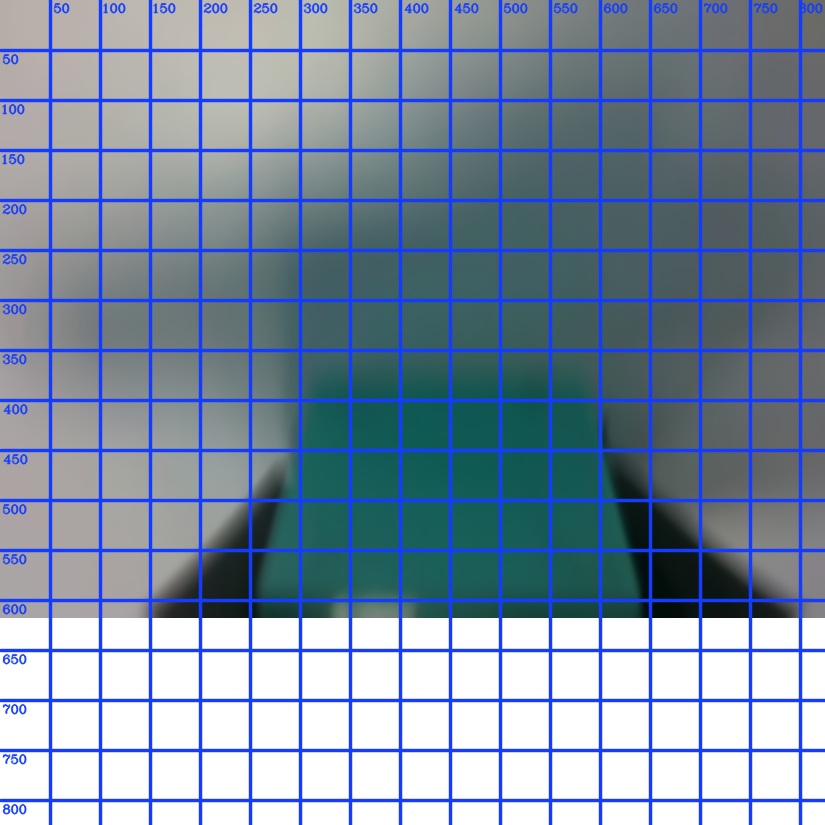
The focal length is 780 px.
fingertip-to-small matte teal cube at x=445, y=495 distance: 23 mm
